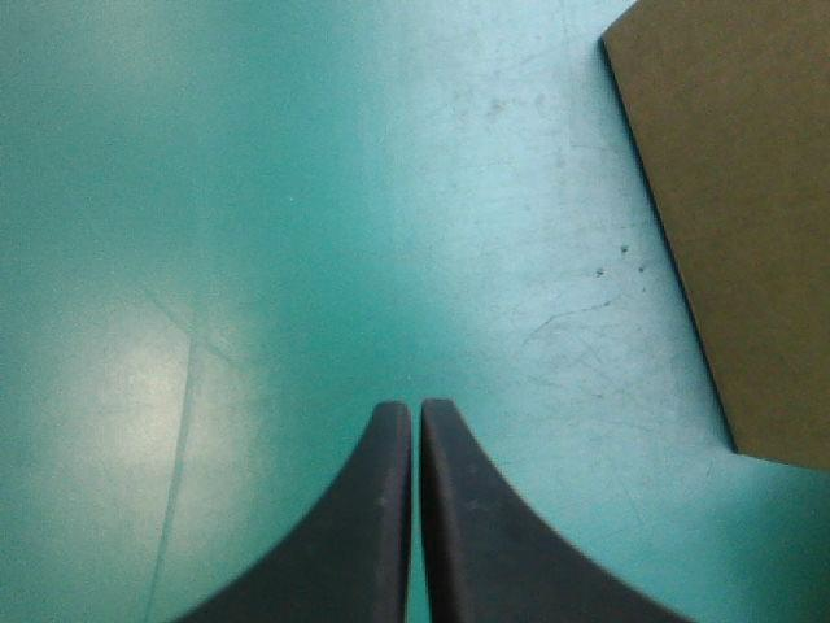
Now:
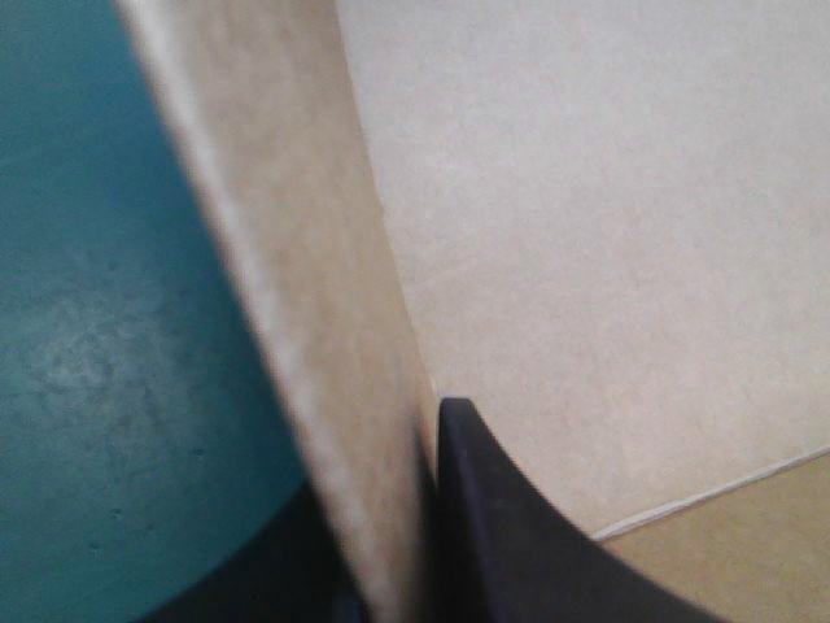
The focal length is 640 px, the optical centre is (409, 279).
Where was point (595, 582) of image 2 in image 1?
on the gripper
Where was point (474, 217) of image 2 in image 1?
out of view
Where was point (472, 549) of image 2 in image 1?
on the gripper
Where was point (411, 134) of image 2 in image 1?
out of view
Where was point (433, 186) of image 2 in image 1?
out of view
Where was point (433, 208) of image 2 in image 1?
out of view
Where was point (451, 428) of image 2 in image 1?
on the gripper
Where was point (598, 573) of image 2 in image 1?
on the gripper
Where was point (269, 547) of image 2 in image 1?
on the gripper
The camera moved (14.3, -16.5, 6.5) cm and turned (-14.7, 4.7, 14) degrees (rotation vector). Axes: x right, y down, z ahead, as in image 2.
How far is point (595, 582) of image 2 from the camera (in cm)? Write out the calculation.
In image 1: it moves with the camera, so can't triangulate
Depth by eye ~ 6.4 cm
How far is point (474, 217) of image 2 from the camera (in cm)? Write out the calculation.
In image 1: out of view, so can't triangulate
Depth by eye ~ 18.0 cm
